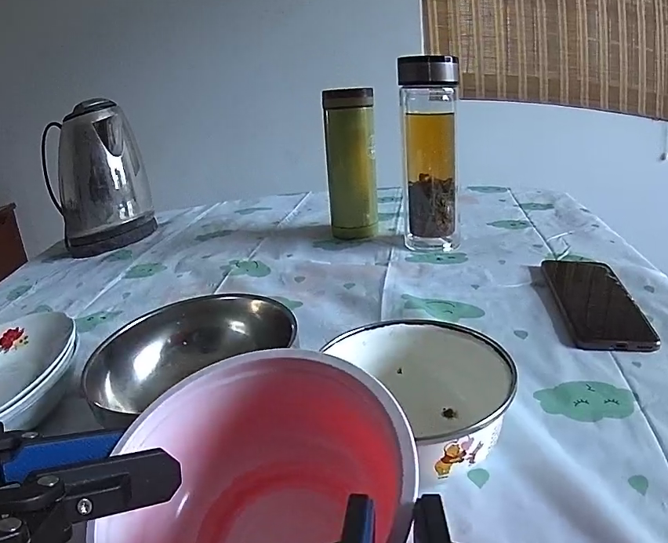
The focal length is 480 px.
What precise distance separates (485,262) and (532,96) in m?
1.540

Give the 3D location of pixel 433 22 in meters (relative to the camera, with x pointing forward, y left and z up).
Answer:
(1.698, -0.352, 1.005)

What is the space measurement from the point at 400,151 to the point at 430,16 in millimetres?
583

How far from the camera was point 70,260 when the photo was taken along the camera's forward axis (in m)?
0.714

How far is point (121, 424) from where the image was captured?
211 mm

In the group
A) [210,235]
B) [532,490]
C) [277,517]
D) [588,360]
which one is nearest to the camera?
[277,517]

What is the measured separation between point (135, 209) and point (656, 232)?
1966mm

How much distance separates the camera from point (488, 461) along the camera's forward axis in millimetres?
230

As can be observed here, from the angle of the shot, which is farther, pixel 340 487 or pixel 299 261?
pixel 299 261

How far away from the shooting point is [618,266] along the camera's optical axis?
45.3cm

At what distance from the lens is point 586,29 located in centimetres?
155.9

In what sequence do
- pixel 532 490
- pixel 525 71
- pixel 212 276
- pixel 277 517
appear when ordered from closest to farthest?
pixel 277 517
pixel 532 490
pixel 212 276
pixel 525 71

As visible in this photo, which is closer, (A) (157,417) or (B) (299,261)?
(A) (157,417)

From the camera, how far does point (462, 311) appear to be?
39.3 centimetres

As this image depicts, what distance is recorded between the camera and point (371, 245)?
56.5 cm

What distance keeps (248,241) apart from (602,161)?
1658mm

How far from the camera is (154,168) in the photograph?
6.703 feet

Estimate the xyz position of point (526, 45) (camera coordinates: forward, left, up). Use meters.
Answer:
(1.649, -0.705, 0.934)

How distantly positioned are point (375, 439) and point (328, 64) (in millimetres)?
1844

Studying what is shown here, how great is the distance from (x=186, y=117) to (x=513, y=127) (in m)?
1.325

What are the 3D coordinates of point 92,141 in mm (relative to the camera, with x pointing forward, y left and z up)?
(677, 377, 222)

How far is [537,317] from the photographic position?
14.62 inches

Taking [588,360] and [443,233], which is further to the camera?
[443,233]
